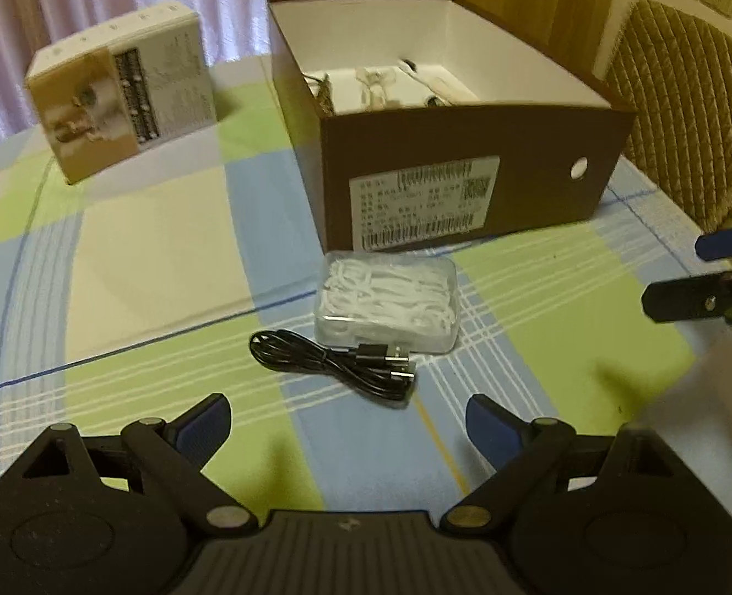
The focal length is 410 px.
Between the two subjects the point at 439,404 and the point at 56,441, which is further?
the point at 439,404

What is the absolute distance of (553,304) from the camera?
27.8 cm

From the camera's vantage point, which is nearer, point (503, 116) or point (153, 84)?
point (503, 116)

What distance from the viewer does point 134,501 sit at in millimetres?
56

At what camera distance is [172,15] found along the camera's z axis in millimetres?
306

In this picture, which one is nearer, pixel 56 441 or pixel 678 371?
pixel 56 441

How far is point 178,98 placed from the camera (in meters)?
0.357

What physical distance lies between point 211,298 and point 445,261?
6.27 inches

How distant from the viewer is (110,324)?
0.824 ft

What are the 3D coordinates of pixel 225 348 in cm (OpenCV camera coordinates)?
(-8.8, 3.2, 24.7)

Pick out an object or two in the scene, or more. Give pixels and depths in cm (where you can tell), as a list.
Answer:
- brown box [467, 169]: 24.8 cm
- checked tablecloth [136, 258]: 28.8 cm
- coiled black cable [335, 360]

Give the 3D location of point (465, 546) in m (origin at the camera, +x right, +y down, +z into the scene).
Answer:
(0.016, 0.038, 0.053)

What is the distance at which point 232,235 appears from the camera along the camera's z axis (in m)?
0.304

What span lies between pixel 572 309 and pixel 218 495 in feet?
0.908

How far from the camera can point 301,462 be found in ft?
0.677

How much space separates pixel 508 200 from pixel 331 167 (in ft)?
0.456

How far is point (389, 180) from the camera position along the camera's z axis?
9.43 inches

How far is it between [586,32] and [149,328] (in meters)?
1.051
